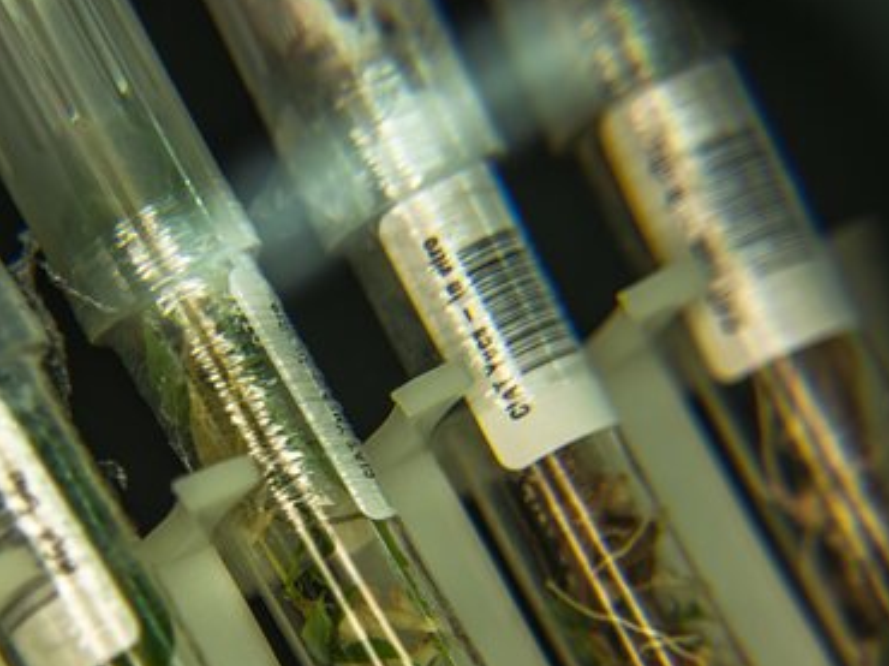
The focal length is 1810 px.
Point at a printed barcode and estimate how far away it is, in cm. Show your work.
Location: (748, 203)
Endpoints: (719, 135), (777, 270)
Size in pixels = √((777 − 719)² + (270 − 135)²) = 147 px
Physical size ≈ 1.7 cm
Distance from the camera = focal length × physical size / size in pixels = 1810 × 1.7 / 147 = 20.9 cm
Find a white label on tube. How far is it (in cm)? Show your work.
Location: (726, 217)
Endpoints: (659, 82), (794, 349)
Size in pixels = √((794 − 659)² + (349 − 82)²) = 299 px
Physical size ≈ 3.4 cm
Distance from the camera = focal length × physical size / size in pixels = 1810 × 3.4 / 299 = 20.6 cm
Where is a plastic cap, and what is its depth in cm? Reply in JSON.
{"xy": [82, 123], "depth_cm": 20.4}
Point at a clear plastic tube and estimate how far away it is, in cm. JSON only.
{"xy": [522, 373], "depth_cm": 20.3}
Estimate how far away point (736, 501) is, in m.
0.219
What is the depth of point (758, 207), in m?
0.205
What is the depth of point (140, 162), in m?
0.205
